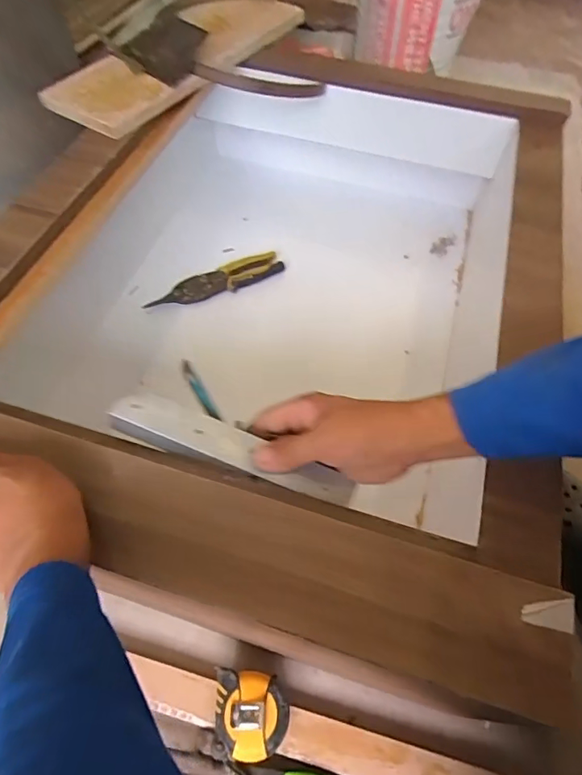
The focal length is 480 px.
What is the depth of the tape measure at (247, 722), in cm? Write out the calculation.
Opposite edges: (252, 670), (252, 765)
Actual size parallel to the image plane ~ 9.3 cm
Size in the image = 765 - 670 = 95 px
Distance from the camera = focal length * actual size / size in the image = 480 * 9.3 / 95 = 47.0 cm
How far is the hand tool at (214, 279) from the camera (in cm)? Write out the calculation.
Opposite edges: (147, 308), (278, 259)
Actual size parallel to the image plane ~ 23.0 cm
Size in the image = sqrt((278 - 147)**2 + (308 - 259)**2) = 140 px
Distance from the camera = focal length * actual size / size in the image = 480 * 23.0 / 140 = 78.9 cm
